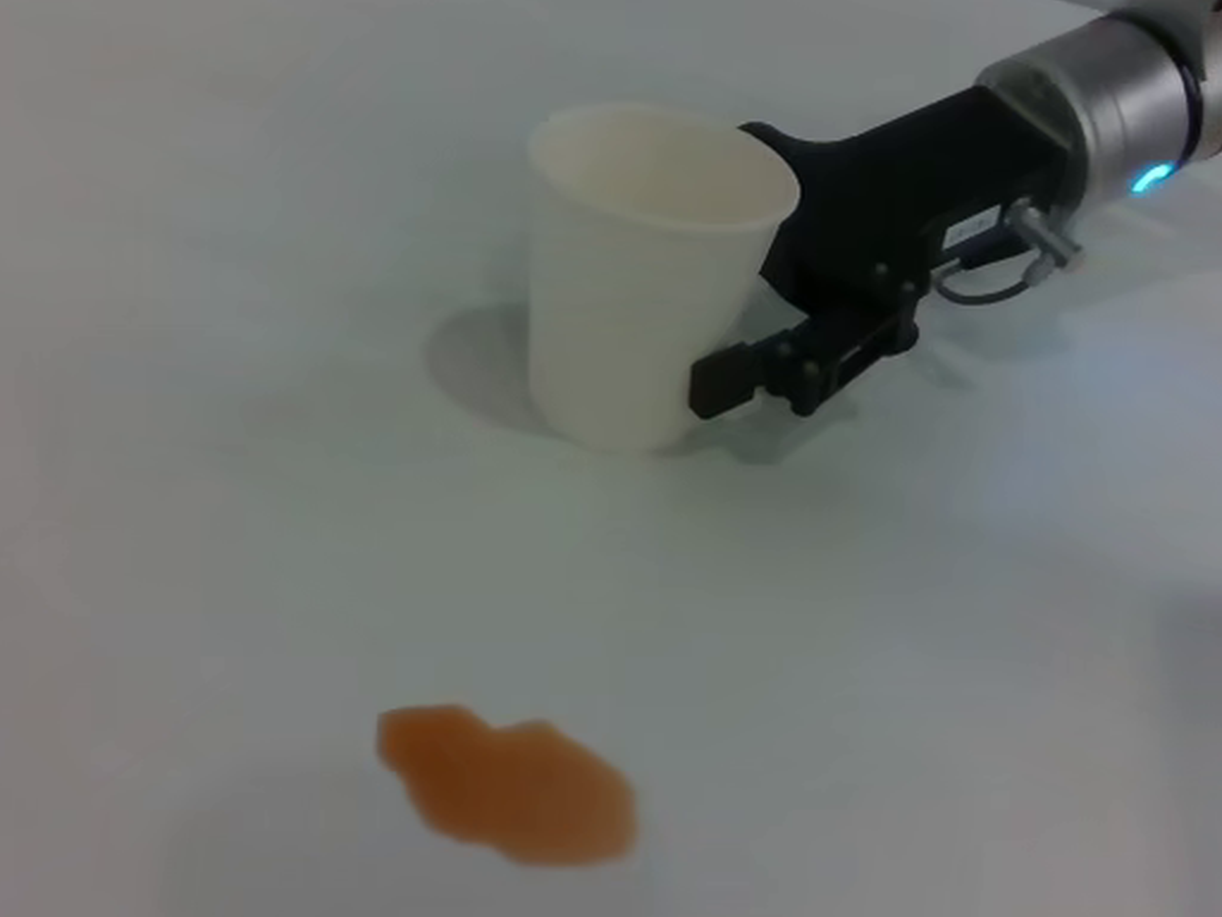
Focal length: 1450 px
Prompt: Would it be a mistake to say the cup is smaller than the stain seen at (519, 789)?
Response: yes

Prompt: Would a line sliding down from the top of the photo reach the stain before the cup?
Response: no

